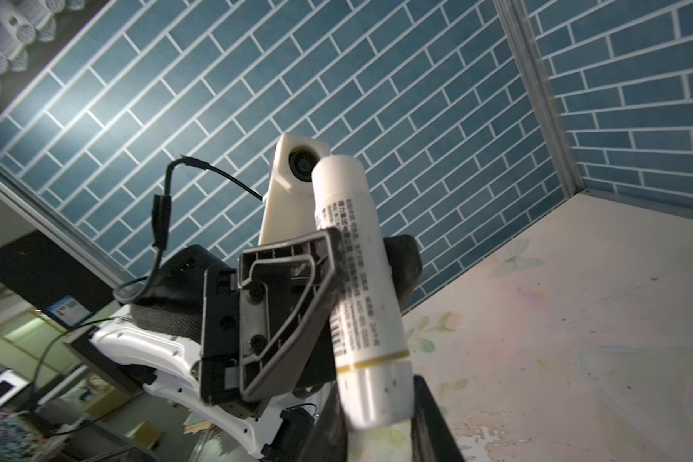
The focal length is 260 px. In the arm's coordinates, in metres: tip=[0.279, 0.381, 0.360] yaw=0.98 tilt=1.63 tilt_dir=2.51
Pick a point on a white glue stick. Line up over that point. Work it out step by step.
White glue stick: at (360, 256)
Where the gripper would land: (373, 391)
Error right in the image ≈ 0.021 m (as if seen from straight overhead; perspective puts the point's pixel left of the landing spot)
Error up in the image ≈ 0.014 m
Image right, in the arm's axes = (cos(yaw), sin(yaw)) = (cos(0.98), sin(0.98)) = (0.557, 0.830)
Image up, in the arm's axes = (-sin(yaw), cos(yaw)) = (-0.830, 0.557)
Move = error right × image right + error up × image up = 0.021 × (0.557, 0.830) + 0.014 × (-0.830, 0.557) = (0.000, 0.025) m
Target = tip + move = (0.279, 0.381) + (0.000, 0.025) = (0.279, 0.406) m
Length of the move = √(0.000² + 0.025²) = 0.025 m
Lined up before the move (within 0.02 m)? 0.025 ≥ 0.02, so no
